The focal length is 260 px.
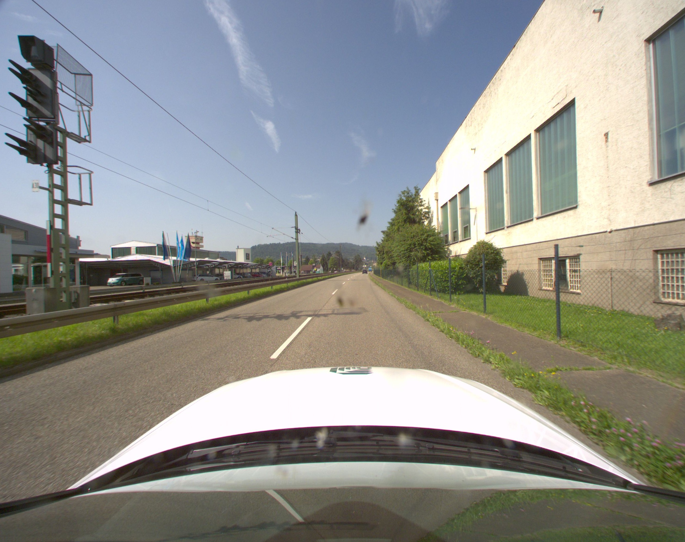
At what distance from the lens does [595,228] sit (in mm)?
8698

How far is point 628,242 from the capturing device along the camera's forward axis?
764 centimetres

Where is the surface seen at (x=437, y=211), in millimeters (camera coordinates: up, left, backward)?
(5844, -9275, -26290)

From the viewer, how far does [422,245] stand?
64.1ft

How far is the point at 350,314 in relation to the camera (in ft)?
29.0

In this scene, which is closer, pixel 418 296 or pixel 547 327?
pixel 547 327

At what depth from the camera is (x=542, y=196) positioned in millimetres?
11496

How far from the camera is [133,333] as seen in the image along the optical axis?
601cm

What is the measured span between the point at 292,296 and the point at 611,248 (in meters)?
13.5

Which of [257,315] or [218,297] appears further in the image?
[218,297]

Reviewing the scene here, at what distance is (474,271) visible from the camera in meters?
11.9

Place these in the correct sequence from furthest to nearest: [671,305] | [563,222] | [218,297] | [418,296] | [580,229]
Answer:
[418,296]
[218,297]
[563,222]
[580,229]
[671,305]

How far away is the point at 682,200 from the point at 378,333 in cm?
818

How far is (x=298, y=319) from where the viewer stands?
8.03 meters

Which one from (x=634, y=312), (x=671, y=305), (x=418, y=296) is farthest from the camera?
(x=418, y=296)

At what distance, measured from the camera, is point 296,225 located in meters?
36.4

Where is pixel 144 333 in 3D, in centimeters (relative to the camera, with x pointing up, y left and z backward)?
(-157, 501, -633)

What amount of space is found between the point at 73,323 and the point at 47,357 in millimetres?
1118

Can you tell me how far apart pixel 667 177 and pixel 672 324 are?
4.03m

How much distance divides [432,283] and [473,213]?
286 inches

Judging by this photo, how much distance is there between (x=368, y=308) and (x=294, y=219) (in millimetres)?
28986

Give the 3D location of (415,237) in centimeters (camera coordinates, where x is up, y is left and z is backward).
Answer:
(247, -532, -1996)

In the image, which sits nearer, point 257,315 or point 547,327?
point 547,327
